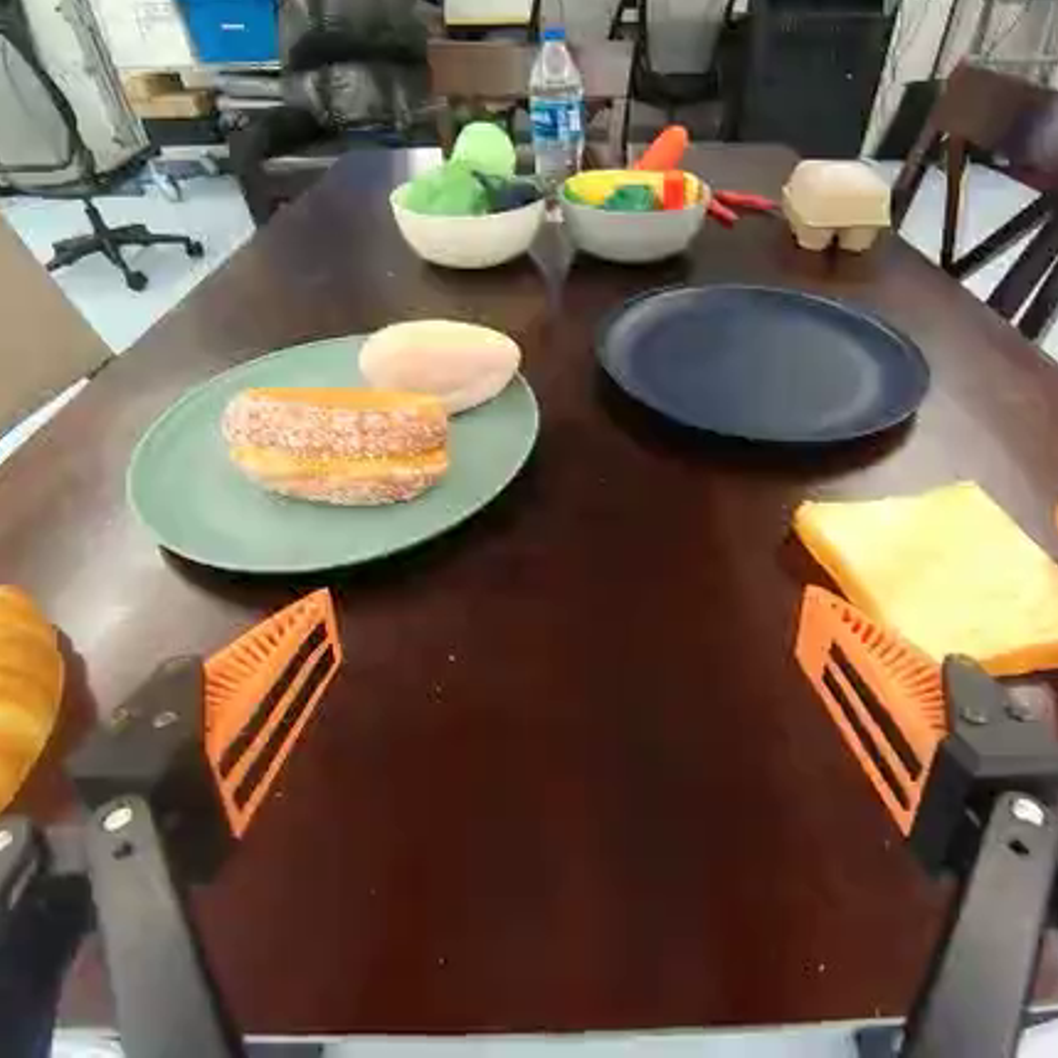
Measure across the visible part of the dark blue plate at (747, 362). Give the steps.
Actual span ~ 24.6 cm
Edge pixels: (603, 333), (924, 398)
Span in pixels = sqrt((924 - 603)**2 + (398 - 333)**2) = 328 px
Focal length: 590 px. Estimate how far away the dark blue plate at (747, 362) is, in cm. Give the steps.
Depth = focal length * actual span / span in pixels = 590 * 24.6 / 328 = 44.2 cm
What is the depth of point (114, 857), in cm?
9.6
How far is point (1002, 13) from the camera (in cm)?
318.2
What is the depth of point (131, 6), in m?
2.60
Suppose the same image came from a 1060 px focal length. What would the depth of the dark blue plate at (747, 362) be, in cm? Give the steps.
Depth = focal length * actual span / span in pixels = 1060 * 24.6 / 328 = 79.5 cm
